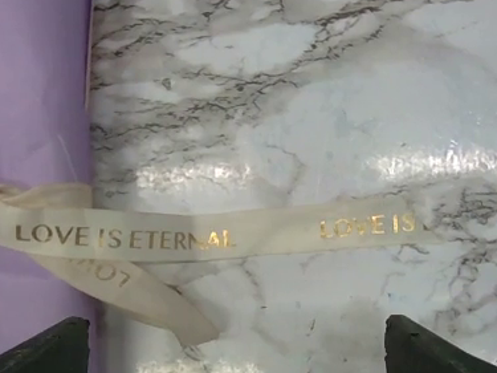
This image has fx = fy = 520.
Query: Someone directly in front of the camera, looking back at it, wants to face the cream ribbon at (88, 246). Should they turn right or left?
Result: Right.
Query: If only the left half of the picture were blacked out, would the cream ribbon at (88, 246) be mostly blacked out too?
Result: Yes.
